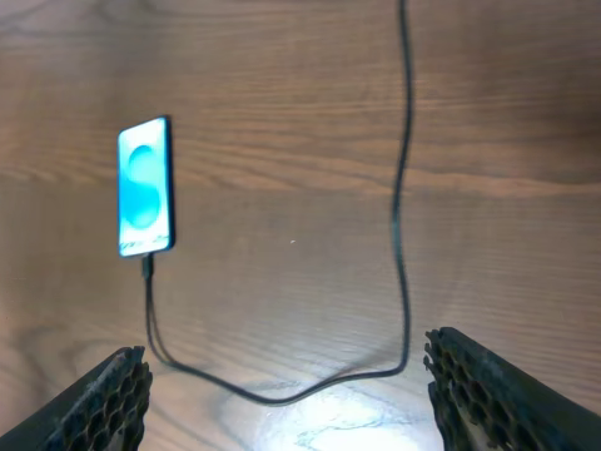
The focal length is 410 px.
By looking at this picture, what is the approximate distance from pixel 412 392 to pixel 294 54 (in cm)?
34.1

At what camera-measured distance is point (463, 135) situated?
35.5 cm

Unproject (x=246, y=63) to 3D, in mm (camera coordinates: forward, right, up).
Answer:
(444, -61, 179)

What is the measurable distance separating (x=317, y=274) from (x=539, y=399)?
31.4 cm

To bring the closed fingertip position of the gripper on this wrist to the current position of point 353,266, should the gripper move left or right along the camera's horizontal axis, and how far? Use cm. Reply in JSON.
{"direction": "right", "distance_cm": 5.4}

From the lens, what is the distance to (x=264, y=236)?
40.3 cm

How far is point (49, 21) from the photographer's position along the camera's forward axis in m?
0.582

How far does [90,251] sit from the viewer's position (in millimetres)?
480

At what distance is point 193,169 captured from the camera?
0.445m

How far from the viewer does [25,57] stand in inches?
23.20

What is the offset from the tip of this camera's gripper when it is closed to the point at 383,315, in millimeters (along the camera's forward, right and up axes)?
(258, 77, -42)

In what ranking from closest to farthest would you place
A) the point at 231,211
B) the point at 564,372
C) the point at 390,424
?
the point at 564,372, the point at 390,424, the point at 231,211

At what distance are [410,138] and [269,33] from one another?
0.199m

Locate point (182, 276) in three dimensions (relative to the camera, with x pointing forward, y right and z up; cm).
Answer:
(42.9, -12.7, -5.5)

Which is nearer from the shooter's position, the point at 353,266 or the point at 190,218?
the point at 353,266

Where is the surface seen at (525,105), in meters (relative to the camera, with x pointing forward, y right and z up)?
(0.342, 0.183, 0.098)

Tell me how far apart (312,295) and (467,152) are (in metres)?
0.183

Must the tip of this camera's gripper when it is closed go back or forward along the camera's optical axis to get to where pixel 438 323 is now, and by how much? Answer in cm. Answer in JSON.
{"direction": "forward", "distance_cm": 24.3}

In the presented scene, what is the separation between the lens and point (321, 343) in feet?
1.205

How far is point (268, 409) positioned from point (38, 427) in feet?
1.128

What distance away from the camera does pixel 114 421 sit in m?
0.083

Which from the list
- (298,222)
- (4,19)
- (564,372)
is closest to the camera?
(564,372)

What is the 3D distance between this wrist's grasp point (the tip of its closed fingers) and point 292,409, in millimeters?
302

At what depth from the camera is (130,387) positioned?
9.3 cm

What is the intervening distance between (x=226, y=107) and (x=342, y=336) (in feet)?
0.888

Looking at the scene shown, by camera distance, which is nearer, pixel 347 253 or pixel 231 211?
pixel 347 253

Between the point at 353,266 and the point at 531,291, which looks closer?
the point at 531,291
